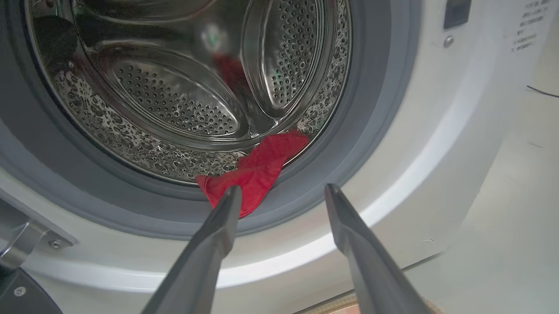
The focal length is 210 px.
Operator: What's the straight distance from the spot at (129, 224) over to the spot at (450, 144) in inches?
Robot: 11.4
Operator: Report the point-to-point distance between the spot at (122, 301) and the spot at (122, 230). (Unit: inches)
Robot: 3.0
Operator: the spot at (122, 230) vs the spot at (450, 144), which is further away
Robot: spot at (122, 230)
Operator: For this image, determine the depth of the spot at (129, 224). (Unit: inches)
Robot: 7.8
